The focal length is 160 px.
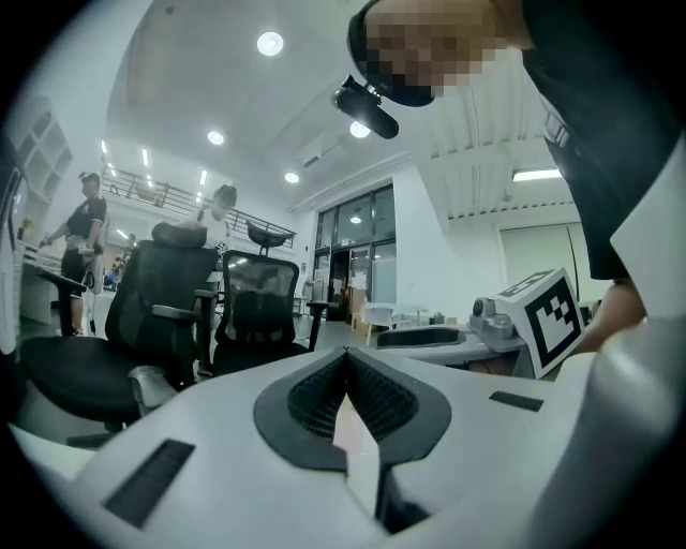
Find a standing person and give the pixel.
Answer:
(84, 231)

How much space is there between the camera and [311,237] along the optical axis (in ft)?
20.563

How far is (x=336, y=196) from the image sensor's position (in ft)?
18.463

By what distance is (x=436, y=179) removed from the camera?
1.874 meters

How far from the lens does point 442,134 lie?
4.358 feet

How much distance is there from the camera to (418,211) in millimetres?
3741

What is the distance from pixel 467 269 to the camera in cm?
295.5

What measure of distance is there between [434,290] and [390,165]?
3.751m

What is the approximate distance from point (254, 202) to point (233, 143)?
225.8cm

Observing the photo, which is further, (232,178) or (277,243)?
(232,178)

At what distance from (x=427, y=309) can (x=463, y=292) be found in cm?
88.1

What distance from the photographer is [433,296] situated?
10.978 feet

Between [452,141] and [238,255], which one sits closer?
[238,255]

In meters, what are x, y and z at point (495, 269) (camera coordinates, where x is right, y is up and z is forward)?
(3.068, 0.073, 2.586)

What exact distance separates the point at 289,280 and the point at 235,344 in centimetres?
54.9

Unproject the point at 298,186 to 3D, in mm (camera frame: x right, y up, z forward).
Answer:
(-1876, 3541, 5957)

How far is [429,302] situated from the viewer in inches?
133.14

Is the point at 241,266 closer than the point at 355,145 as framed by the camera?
Yes
